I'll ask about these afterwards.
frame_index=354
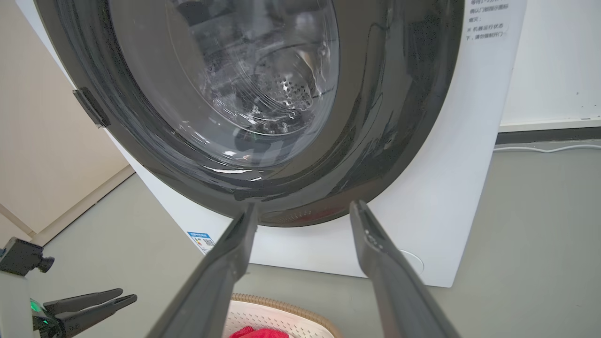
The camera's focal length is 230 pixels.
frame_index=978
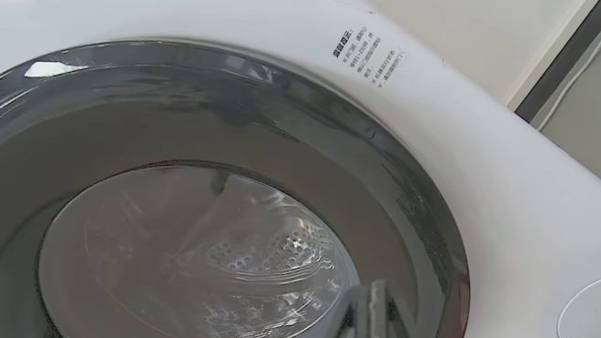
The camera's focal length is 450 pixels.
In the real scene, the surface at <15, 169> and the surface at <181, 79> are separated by 12.4 cm, point to point.
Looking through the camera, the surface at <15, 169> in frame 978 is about 30.4 cm away.
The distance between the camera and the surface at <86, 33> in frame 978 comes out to 29.0 cm.
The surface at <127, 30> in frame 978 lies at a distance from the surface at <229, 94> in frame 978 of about 7.0 cm.
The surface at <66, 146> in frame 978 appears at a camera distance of 30.0 cm.
